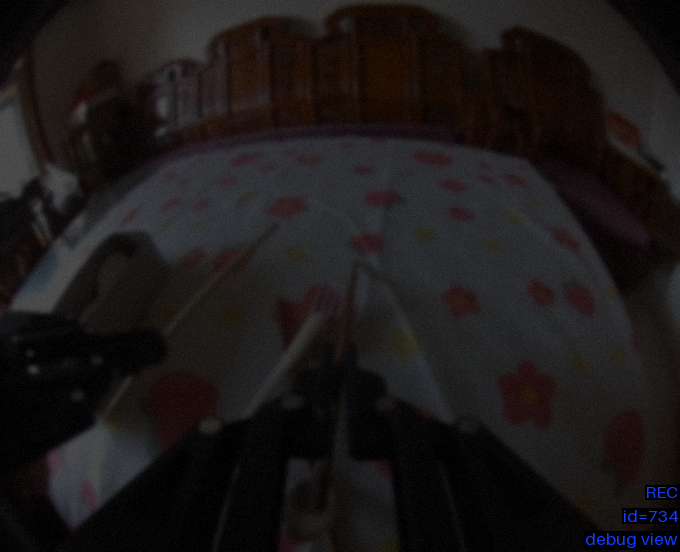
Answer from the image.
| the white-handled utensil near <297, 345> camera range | 176mm |
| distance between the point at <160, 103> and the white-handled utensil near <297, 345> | 1911mm |
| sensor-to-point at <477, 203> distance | 309mm |
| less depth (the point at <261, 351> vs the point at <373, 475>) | the point at <373, 475> |
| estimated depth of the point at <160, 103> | 1089mm |
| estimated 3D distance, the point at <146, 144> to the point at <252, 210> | 1803mm |
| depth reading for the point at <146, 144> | 1274mm |
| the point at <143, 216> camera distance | 389mm |
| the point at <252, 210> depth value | 333mm |
